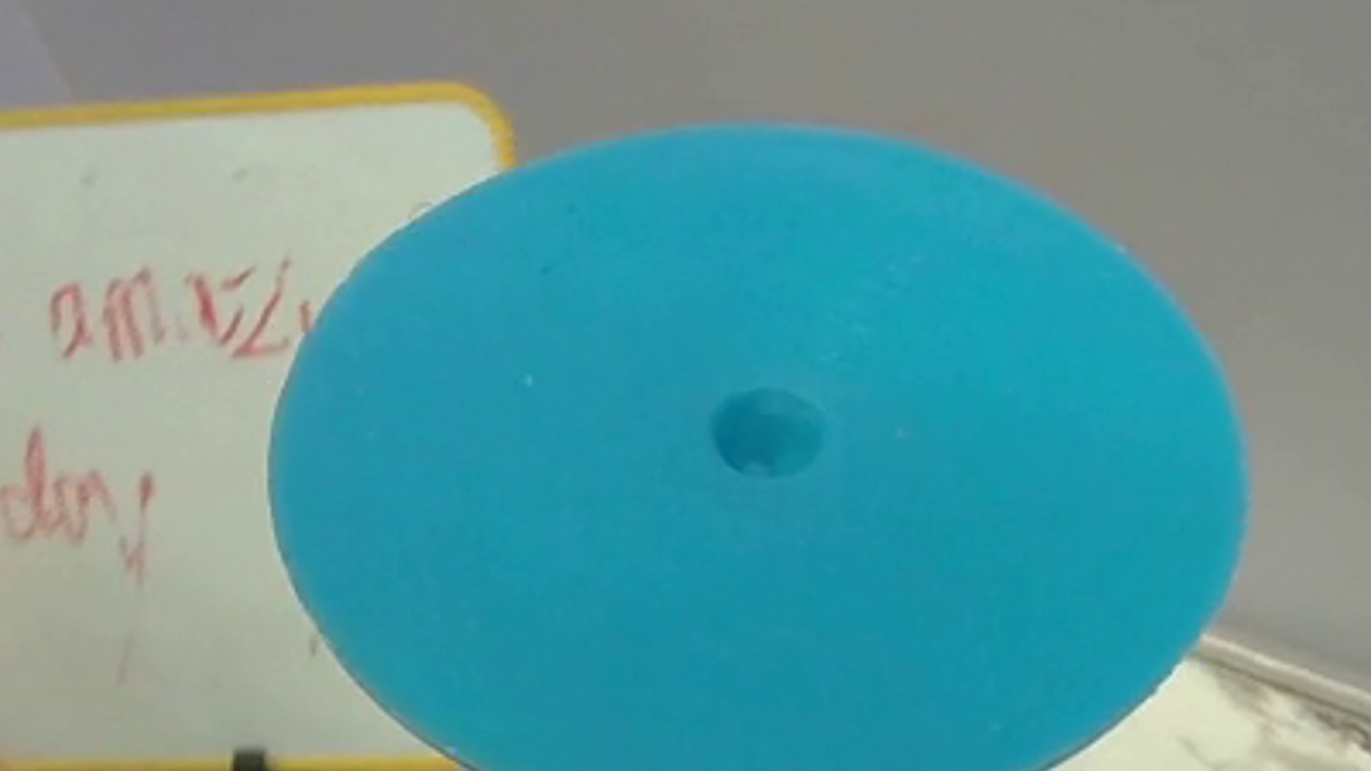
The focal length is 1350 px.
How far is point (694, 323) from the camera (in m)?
0.10
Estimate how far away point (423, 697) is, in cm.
8.4
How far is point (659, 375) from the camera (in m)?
0.10
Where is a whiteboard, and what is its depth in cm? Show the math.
Pixel: (29, 323)
Edge pixels: (114, 111), (114, 769)
Size in the image = 769 - 111 = 658 px
Actual size ~ 27.7 cm
Distance from the camera = focal length * actual size / size in the image = 1350 * 27.7 / 658 = 56.8 cm
